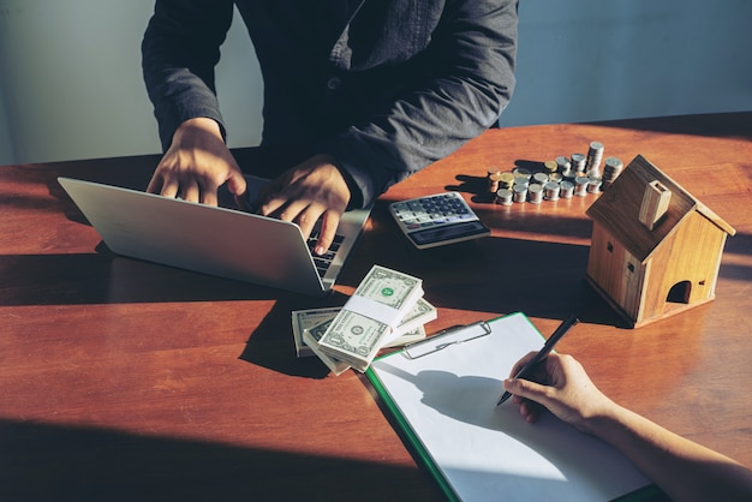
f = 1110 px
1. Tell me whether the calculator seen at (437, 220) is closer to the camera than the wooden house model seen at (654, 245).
nope
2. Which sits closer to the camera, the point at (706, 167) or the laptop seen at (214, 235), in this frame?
The laptop seen at (214, 235), I think.
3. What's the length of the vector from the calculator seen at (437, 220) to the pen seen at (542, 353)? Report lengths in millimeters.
They're about 315 mm apart.
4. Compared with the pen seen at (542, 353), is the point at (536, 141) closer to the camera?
nope
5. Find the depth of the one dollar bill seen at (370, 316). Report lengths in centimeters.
129.7 cm.
